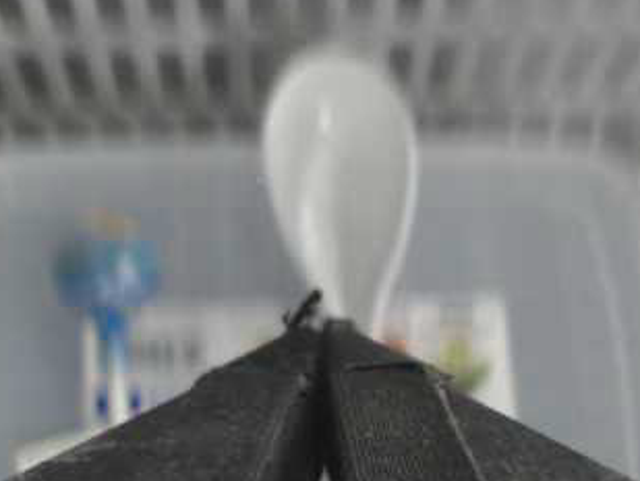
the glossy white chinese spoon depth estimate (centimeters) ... 37
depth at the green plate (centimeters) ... No green plate in this image
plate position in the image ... Not in this picture
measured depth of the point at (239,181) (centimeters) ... 38
